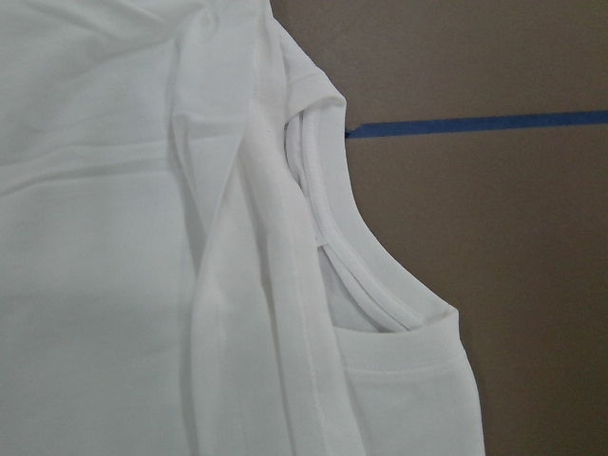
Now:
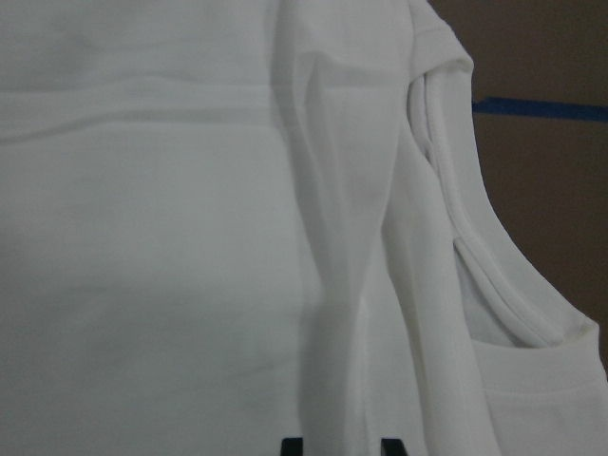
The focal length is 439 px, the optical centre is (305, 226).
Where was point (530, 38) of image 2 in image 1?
[416, 67]
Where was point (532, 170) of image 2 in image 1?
[413, 182]
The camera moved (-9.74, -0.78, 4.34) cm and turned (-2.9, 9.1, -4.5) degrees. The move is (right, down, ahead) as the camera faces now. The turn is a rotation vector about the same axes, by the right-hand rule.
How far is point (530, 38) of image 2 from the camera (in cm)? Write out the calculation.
Match in image 1: (416, 67)
Lens distortion: small
With the camera's turn undone = (416, 67) rotated by (2.9, -9.1, 4.5) degrees = (358, 53)
Parallax in x = 358 - 530 = -172 px
Pixels from centre = 358 - 305 = 53 px
Depth = (focal length × move right - pixels from centre × move ahead) / parallax = (439 × (-9.74) - 53 × 4.34) / (-172) = (-4275.86 - 230.02) / (-172) = -4505.88 / (-172) = 26.2 cm
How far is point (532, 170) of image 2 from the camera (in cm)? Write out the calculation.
Match in image 1: (413, 182)
Lens distortion: small
With the camera's turn undone = (413, 182) rotated by (2.9, -9.1, 4.5) degrees = (346, 167)
Parallax in x = 346 - 532 = -186 px
Pixels from centre = 346 - 305 = 41 px
Depth = (focal length × move right - pixels from centre × move ahead) / parallax = (439 × (-9.74) - 41 × 4.34) / (-186) = (-4275.86 - 177.94) / (-186) = -4453.8 / (-186) = 23.9 cm
